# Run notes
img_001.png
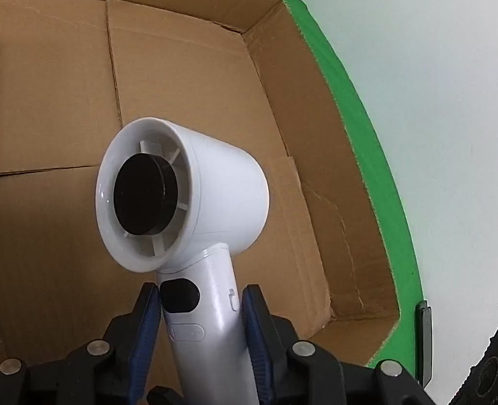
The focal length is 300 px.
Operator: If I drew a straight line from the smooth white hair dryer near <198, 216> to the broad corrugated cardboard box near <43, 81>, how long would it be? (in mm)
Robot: The actual distance between the smooth white hair dryer near <198, 216> and the broad corrugated cardboard box near <43, 81> is close to 144 millimeters.
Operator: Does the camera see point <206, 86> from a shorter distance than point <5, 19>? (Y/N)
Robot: N
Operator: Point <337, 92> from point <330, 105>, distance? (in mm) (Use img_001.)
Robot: The 3D distance between point <337, 92> and point <330, 105> comes to 291 millimeters.
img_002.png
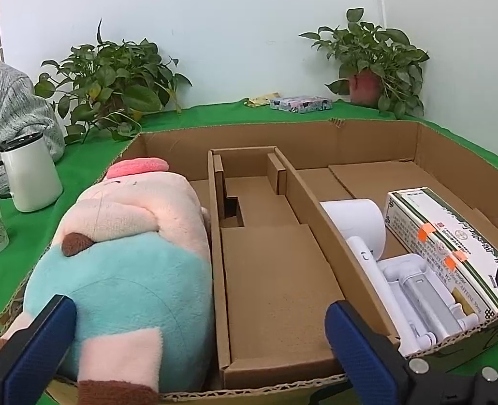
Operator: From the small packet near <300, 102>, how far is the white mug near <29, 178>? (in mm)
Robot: The distance separating the small packet near <300, 102> and the white mug near <29, 178> is roughly 697 millimeters.
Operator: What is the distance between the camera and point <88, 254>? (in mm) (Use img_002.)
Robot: The distance from the camera to point <88, 254> is 114 millimeters.
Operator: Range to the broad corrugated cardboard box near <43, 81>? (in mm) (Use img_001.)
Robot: The z-distance from the camera to the broad corrugated cardboard box near <43, 81> is 141 millimeters.
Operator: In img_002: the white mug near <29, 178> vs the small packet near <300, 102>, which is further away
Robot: Of the white mug near <29, 178> and the small packet near <300, 102>, the more remote from the camera is the small packet.
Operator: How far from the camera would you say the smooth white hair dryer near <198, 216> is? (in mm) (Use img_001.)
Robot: The camera is separated from the smooth white hair dryer near <198, 216> by 93 millimeters.
